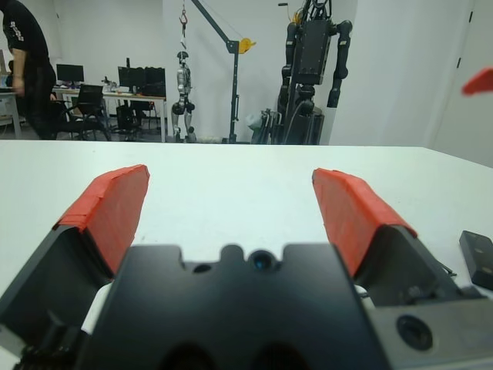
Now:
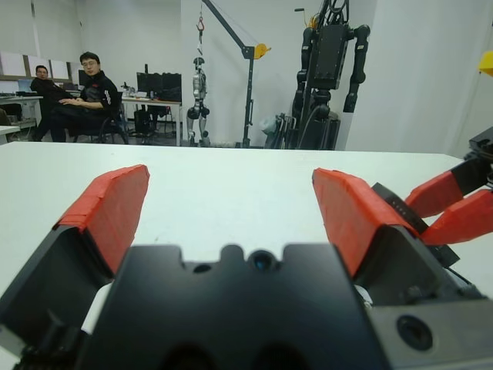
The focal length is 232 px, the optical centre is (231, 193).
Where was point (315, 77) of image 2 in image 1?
[299, 72]
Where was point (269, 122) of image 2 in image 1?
[255, 117]
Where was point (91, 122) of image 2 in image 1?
[71, 118]
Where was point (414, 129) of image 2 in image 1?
[394, 124]
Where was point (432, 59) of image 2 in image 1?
[412, 55]
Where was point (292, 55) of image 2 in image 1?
[277, 50]
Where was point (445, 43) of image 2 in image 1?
[425, 39]
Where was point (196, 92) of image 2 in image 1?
[181, 86]
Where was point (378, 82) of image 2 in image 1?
[361, 77]
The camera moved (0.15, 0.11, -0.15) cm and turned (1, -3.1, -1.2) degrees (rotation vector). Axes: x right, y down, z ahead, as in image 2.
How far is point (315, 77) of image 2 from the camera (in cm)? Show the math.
Same point in image 1: (299, 72)
Lens distortion: small
With the camera's turn undone = (299, 72) rotated by (-1, 3.1, 1.2) degrees = (315, 77)
Shift in x = 315 − 315 = 0 px, too small to triangulate
Depth ≈ 139.9 cm
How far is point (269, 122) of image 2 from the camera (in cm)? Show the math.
Same point in image 1: (255, 117)
Lens distortion: small
With the camera's turn undone = (255, 117) rotated by (-1, 3.1, 1.2) degrees = (269, 122)
Shift in x = 269 − 269 = 0 px, too small to triangulate
Depth ≈ 215.2 cm
